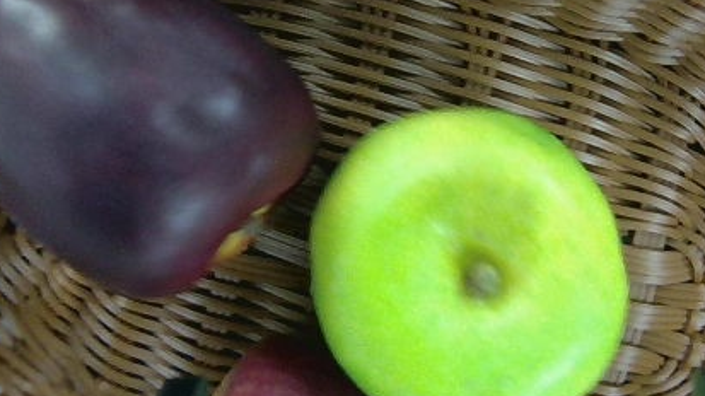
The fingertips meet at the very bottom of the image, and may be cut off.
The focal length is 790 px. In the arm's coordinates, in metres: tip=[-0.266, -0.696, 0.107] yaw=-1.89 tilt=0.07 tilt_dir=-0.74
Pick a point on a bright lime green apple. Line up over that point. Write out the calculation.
Bright lime green apple: at (470, 268)
Where the gripper would land: (417, 270)
Gap right in the picture ≈ 0.010 m
Gap up in the picture ≈ 0.016 m
Picture right, in the arm's axes = (cos(yaw), sin(yaw)) = (cos(-1.89), sin(-1.89)) = (-0.314, -0.949)
Picture up, in the arm's axes = (-sin(yaw), cos(yaw)) = (0.949, -0.314)
Move = gap right · picture right + gap up · picture up = 0.010 · (-0.314, -0.949) + 0.016 · (0.949, -0.314) = (0.012, -0.015) m
Goal = tip + move = (-0.266, -0.696) + (0.012, -0.015) = (-0.254, -0.711) m
Distance to move = √(0.012² + (-0.015)²) = 0.019 m
Lined up already (within 0.02 m)? 0.019 < 0.02, so yes
